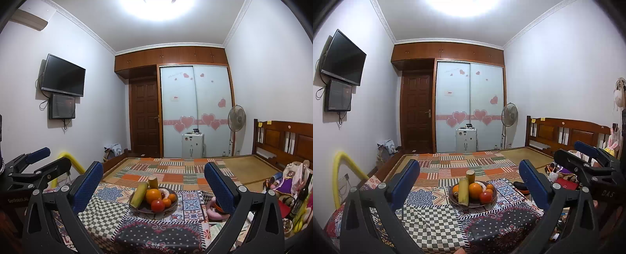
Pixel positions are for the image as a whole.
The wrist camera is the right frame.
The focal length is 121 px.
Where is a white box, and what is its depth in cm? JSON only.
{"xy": [466, 139], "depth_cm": 204.3}
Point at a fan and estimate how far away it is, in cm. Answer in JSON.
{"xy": [509, 115], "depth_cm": 202.4}
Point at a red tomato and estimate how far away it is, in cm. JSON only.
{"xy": [485, 197], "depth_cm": 36.0}
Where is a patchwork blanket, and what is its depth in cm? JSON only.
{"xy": [461, 166], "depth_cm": 116.4}
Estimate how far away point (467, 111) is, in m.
2.397
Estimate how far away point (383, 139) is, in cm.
186.8
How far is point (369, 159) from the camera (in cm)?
126.7
